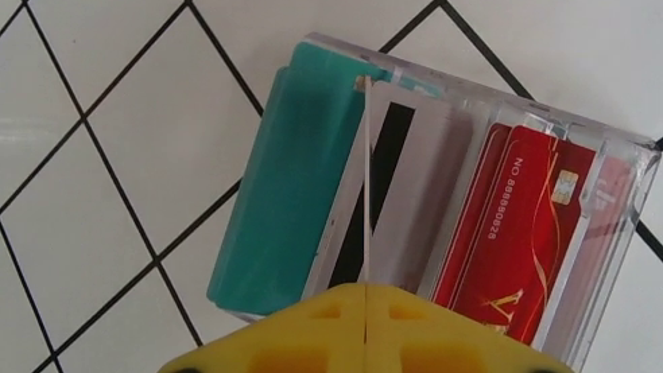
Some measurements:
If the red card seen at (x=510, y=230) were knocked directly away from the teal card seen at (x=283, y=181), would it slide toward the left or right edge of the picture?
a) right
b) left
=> a
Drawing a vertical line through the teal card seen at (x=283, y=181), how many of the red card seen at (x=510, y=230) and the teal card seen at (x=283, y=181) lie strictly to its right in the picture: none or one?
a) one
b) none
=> a
